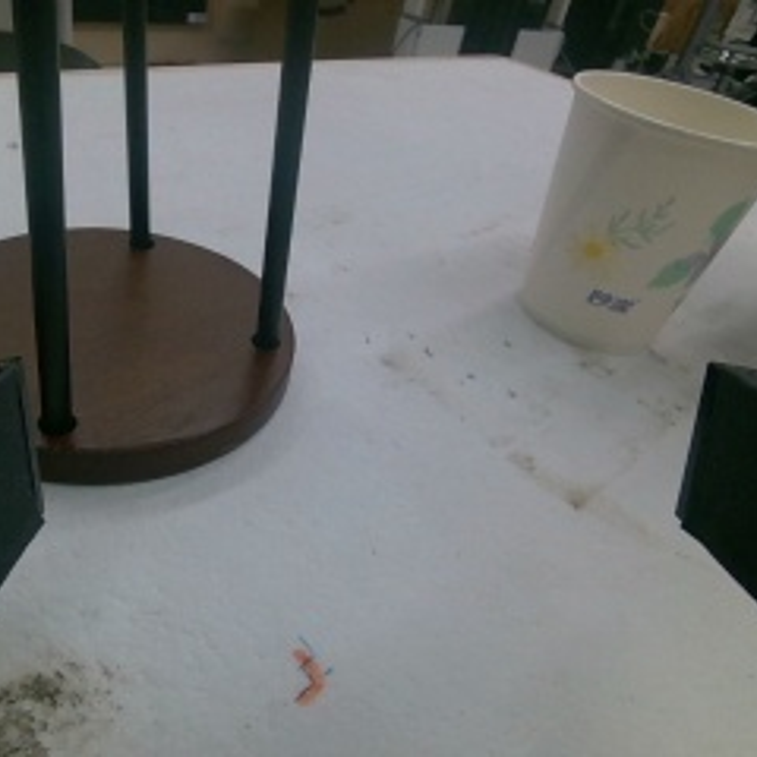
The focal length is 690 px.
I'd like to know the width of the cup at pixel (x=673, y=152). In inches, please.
2.3 in.
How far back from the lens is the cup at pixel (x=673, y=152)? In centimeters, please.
19.8 cm.
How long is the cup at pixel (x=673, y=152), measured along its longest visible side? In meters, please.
0.098 m.
